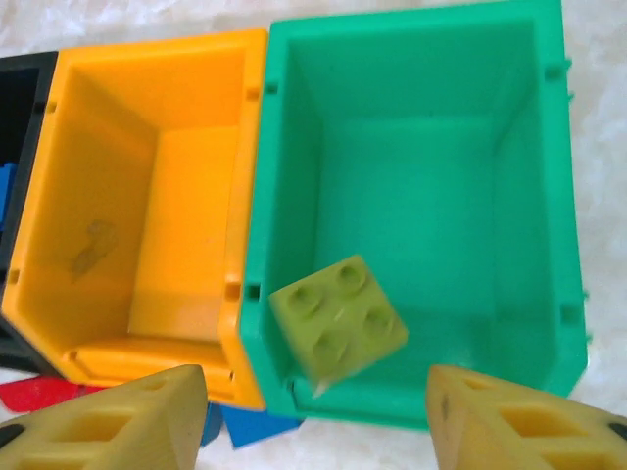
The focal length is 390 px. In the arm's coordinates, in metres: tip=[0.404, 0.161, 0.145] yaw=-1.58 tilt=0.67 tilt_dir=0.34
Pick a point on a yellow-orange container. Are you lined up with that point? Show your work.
Yellow-orange container: pixel (122, 291)
Going straight down, the gripper lands at: (374, 341)
Offset right in the picture ~ -0.155 m
Offset up in the picture ~ 0.030 m
Picture right, in the arm's axes = (cos(yaw), sin(yaw)) = (cos(-1.58), sin(-1.58)) = (-0.009, -1.000)
Picture up, in the arm's axes = (-sin(yaw), cos(yaw)) = (1.000, -0.009)
Move = offset right * picture right + offset up * picture up = -0.155 * (-0.009, -1.000) + 0.030 * (1.000, -0.009) = (0.031, 0.155) m
Target = tip + move = (0.404, 0.161) + (0.031, 0.155) = (0.435, 0.316) m
Distance to move = sqrt(0.031**2 + 0.155**2) = 0.158 m
Lined up (within 0.02 m)? 0.158 >= 0.02, so no
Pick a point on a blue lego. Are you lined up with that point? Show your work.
Blue lego: pixel (249, 426)
Going straight down, the gripper lands at: (374, 341)
Offset right in the picture ~ -0.064 m
Offset up in the picture ~ -0.042 m
Picture right, in the arm's axes = (cos(yaw), sin(yaw)) = (cos(-1.58), sin(-1.58)) = (-0.009, -1.000)
Picture up, in the arm's axes = (-sin(yaw), cos(yaw)) = (1.000, -0.009)
Move = offset right * picture right + offset up * picture up = -0.064 * (-0.009, -1.000) + (-0.042) * (1.000, -0.009) = (-0.041, 0.064) m
Target = tip + move = (0.404, 0.161) + (-0.041, 0.064) = (0.363, 0.225) m
Distance to move = sqrt((-0.041)**2 + 0.064**2) = 0.076 m
Lined up (within 0.02 m)? 0.076 >= 0.02, so no
